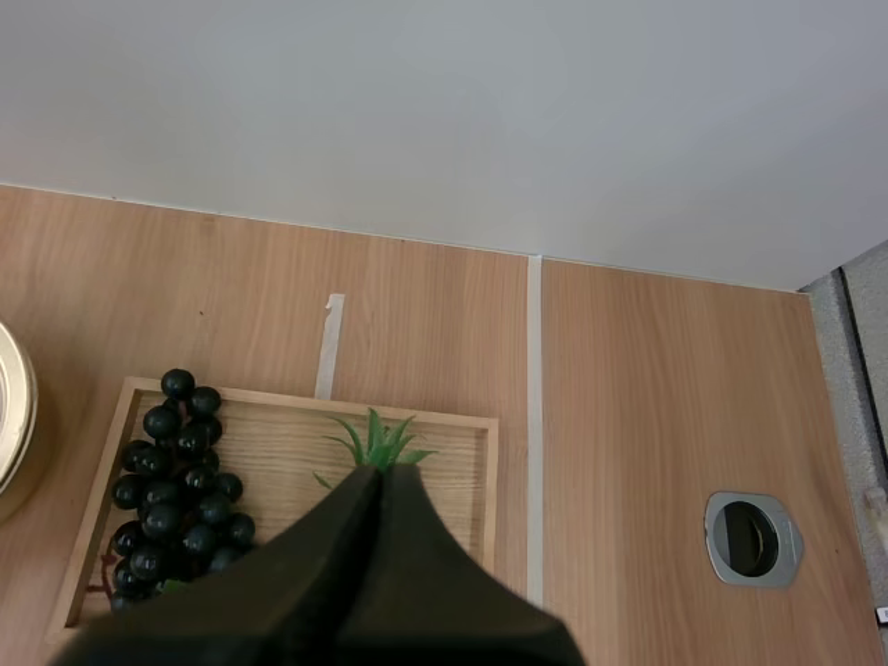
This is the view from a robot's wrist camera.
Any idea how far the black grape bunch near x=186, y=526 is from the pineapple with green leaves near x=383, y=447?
12.4 centimetres.

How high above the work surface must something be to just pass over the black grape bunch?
6.8 centimetres.

